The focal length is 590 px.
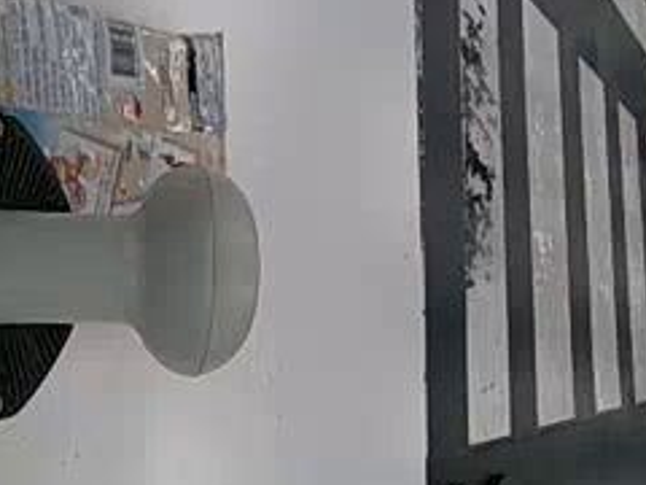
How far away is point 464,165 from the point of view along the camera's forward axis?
8.258 feet

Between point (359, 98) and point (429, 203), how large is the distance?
1729 mm

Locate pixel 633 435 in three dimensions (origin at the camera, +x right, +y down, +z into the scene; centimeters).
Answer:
(212.5, 133.6, 426.1)

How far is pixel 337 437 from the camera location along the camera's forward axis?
0.49 m

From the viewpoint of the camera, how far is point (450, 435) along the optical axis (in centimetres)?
222.9

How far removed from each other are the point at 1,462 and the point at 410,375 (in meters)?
0.40

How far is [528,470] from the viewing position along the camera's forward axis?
9.111 feet

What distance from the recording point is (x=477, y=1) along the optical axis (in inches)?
109.76

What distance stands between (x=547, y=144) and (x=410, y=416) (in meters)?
3.09

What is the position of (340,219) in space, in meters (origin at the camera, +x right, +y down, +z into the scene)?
(0.013, -0.020, 0.518)

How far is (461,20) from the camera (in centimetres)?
263.0

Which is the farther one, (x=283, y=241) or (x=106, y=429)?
(x=283, y=241)

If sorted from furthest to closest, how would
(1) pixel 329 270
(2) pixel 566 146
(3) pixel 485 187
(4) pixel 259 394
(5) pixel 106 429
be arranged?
(2) pixel 566 146 > (3) pixel 485 187 > (1) pixel 329 270 > (4) pixel 259 394 > (5) pixel 106 429

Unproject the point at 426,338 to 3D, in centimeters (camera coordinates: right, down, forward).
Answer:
(36.3, 34.5, 214.9)

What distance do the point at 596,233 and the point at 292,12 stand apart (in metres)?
3.86

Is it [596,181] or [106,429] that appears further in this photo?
[596,181]

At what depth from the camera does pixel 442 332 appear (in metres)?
2.25

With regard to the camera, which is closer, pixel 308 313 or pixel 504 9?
pixel 308 313

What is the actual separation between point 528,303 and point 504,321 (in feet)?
0.98

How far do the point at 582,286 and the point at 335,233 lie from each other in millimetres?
3481

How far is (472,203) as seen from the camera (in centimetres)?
254.7

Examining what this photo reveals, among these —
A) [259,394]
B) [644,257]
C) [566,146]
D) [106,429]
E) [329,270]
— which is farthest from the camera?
[644,257]

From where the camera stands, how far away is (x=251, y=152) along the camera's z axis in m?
0.44
